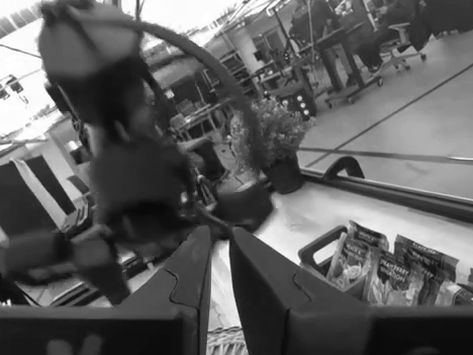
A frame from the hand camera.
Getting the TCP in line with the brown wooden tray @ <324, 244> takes 15.9 cm right and 16.0 cm down.
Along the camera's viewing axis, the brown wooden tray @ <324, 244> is 40.9 cm out.
